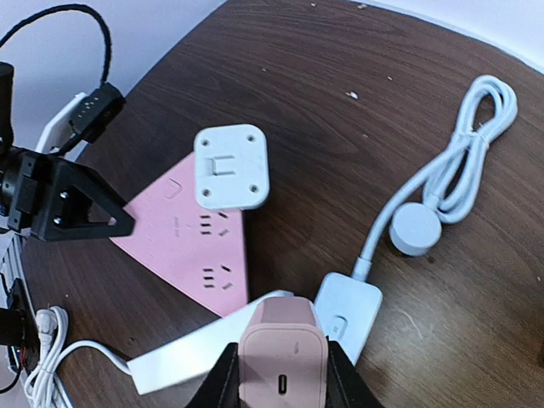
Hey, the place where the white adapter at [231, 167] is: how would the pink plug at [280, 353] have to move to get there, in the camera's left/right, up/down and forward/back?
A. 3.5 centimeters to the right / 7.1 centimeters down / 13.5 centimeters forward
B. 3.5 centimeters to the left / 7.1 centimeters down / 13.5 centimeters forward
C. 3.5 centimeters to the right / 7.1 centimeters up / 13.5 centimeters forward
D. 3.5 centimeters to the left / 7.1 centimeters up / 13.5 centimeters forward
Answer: D.
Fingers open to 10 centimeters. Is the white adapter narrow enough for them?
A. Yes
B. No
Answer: A.
